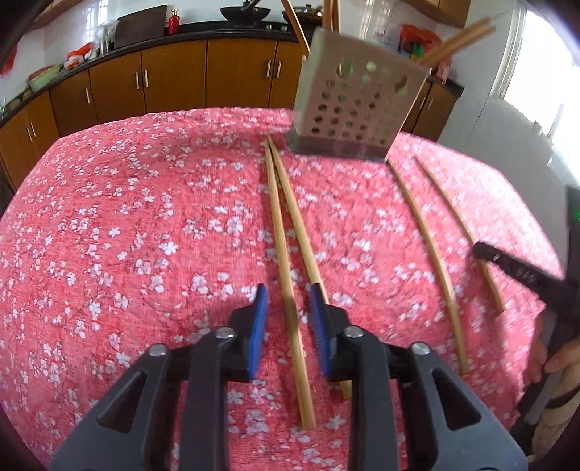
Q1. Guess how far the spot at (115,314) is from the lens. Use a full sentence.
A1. The z-distance from the camera to the spot at (115,314) is 10.1 centimeters.

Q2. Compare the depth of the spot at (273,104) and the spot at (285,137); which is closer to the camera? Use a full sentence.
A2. Between the spot at (285,137) and the spot at (273,104), the nearer to the camera turns out to be the spot at (285,137).

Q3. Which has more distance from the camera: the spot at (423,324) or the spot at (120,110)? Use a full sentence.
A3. Seen from the camera, of the spot at (120,110) and the spot at (423,324) the further one is the spot at (120,110).

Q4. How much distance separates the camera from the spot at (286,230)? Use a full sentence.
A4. The image puts the spot at (286,230) at a depth of 16.5 centimeters.

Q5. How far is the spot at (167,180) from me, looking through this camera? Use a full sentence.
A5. The camera sees the spot at (167,180) at a depth of 17.8 centimeters.

